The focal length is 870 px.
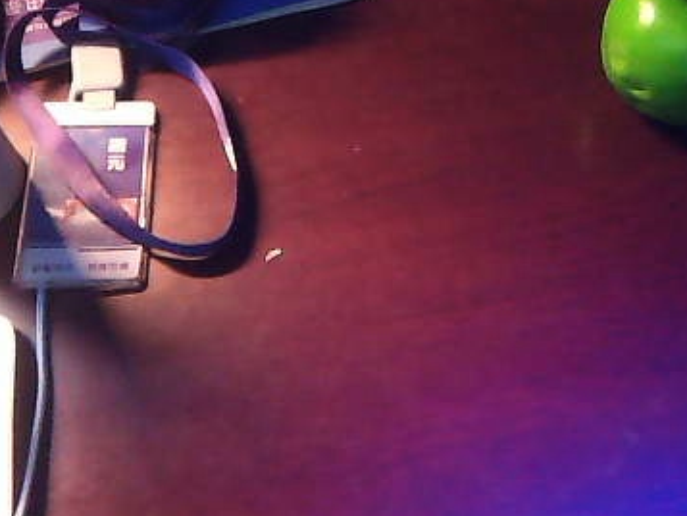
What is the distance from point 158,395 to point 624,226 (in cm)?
23.1

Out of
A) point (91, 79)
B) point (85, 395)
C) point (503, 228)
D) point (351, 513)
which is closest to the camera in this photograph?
point (351, 513)

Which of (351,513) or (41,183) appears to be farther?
(41,183)

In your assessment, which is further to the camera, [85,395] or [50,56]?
[50,56]

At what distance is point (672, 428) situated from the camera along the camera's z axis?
376mm

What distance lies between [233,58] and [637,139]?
216mm

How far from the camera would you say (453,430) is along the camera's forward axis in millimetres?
380

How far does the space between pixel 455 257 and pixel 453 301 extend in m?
0.023

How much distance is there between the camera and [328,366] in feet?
1.295

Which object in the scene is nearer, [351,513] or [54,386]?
[351,513]

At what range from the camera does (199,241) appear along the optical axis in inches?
16.74

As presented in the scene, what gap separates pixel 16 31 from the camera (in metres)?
0.463

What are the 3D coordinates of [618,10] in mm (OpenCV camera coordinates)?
(129, -116, 405)

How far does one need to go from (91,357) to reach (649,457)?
248mm

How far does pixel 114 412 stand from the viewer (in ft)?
1.282

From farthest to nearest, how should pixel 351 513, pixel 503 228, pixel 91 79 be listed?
pixel 91 79, pixel 503 228, pixel 351 513

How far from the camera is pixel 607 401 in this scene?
0.382m

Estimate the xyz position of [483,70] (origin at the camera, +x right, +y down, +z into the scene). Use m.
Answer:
(0.075, -0.100, 0.461)

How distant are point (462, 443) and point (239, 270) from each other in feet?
0.430

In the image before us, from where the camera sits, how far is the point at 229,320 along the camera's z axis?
0.407m

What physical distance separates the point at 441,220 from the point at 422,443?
0.357ft

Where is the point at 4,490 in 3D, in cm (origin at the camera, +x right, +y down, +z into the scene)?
(-13.9, 9.5, 36.6)

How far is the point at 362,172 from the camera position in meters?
0.438
